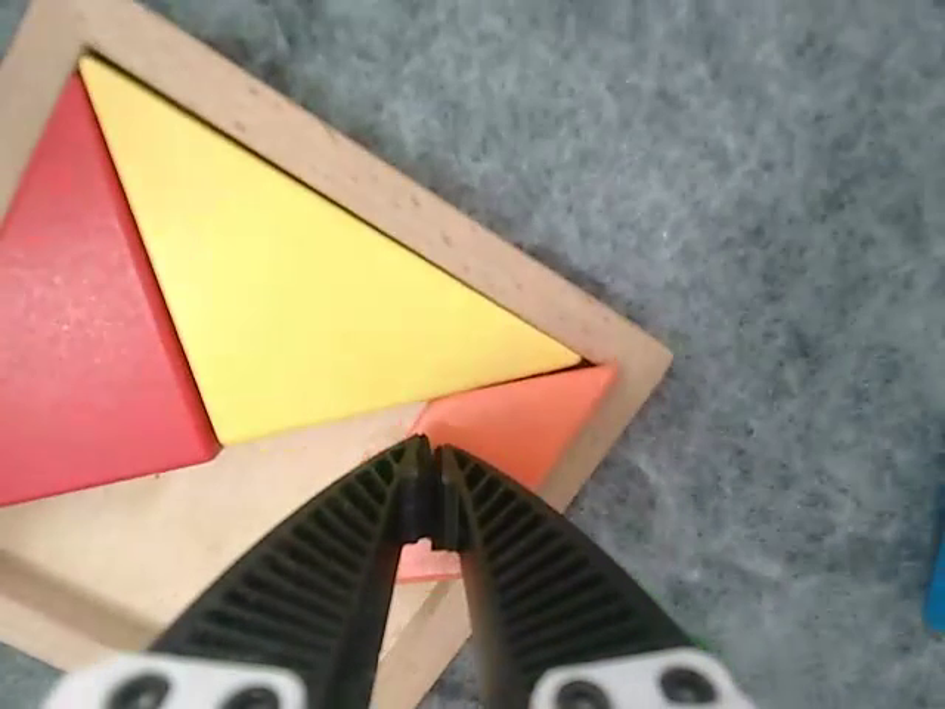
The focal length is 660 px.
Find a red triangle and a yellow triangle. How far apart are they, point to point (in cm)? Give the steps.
Red triangle: at (99, 399), depth ≈ 11.9 cm
Yellow triangle: at (310, 321), depth ≈ 11.7 cm
Difference across the image ≈ 4.0 cm
Depth difference = 11.9 - 11.7 = 0.2 cm
Distance = sqrt(difference across the image^2 + depth difference^2) = sqrt(4.0^2 + 0.2^2) = 4.0 cm
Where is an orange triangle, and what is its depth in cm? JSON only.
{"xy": [520, 427], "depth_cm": 12.4}
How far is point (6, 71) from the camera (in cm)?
10.6
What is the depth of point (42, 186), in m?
0.109
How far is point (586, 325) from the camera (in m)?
0.120
